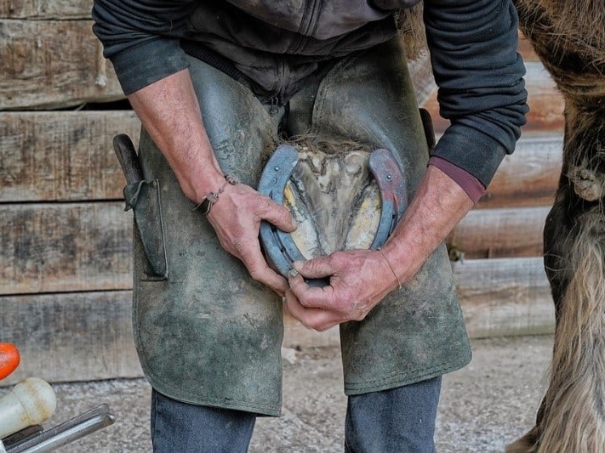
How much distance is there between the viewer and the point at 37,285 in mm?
2533

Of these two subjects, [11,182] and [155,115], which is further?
[11,182]

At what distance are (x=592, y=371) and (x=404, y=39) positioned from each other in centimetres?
83

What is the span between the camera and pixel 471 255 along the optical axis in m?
3.03

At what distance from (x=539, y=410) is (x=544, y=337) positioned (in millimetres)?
889

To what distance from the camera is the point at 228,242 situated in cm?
143

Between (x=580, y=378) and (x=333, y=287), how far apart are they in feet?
2.99

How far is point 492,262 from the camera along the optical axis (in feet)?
9.78

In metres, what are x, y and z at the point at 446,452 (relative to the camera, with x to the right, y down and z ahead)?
(0.34, 0.54, 2.27)

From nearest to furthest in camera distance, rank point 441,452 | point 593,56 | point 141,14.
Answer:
point 141,14
point 593,56
point 441,452

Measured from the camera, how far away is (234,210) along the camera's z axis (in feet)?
4.63

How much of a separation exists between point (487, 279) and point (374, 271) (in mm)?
1640

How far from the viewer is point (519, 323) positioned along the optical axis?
301 cm

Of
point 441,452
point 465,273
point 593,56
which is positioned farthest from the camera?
point 465,273

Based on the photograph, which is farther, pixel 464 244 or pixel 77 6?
pixel 464 244

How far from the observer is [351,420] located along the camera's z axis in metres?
1.56

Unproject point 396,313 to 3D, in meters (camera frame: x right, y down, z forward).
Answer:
(0.15, 0.14, 1.53)

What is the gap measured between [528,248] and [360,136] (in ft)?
5.23

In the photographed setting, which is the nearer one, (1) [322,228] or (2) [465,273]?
(1) [322,228]

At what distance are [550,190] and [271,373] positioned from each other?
1.77m

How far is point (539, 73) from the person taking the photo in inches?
117

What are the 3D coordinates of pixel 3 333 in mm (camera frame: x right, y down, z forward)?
(-790, 284, 2548)

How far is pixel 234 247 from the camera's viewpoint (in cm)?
143
